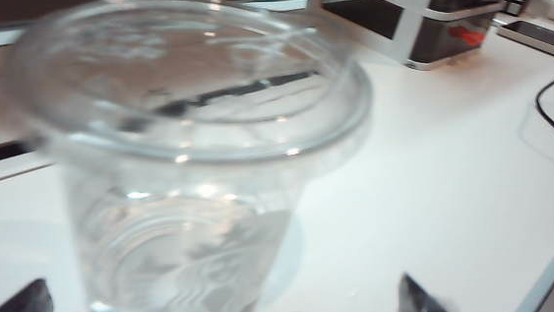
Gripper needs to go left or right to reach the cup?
Left.

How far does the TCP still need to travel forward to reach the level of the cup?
13.1 cm.

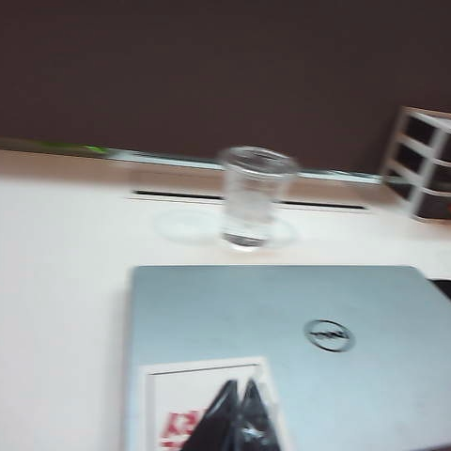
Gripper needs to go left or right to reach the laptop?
Right.

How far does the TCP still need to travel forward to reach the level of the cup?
36.3 cm.

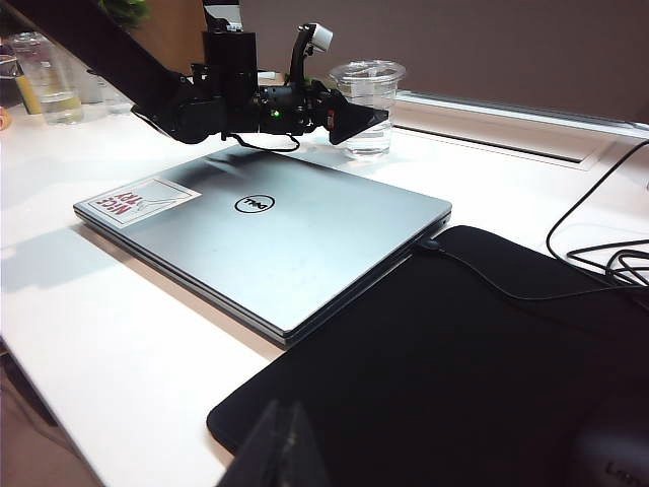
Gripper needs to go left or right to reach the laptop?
Left.

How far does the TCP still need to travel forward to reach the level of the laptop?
28.7 cm.

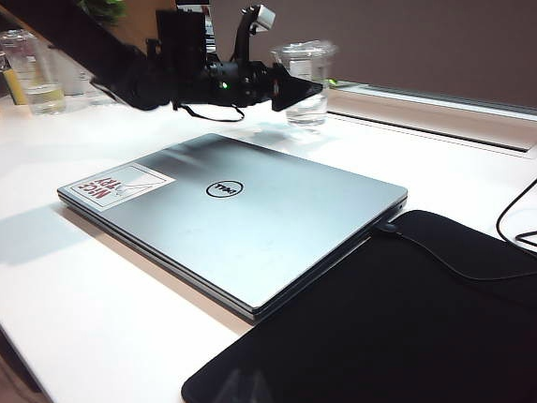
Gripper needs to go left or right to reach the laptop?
Left.

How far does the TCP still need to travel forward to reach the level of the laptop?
28.5 cm.

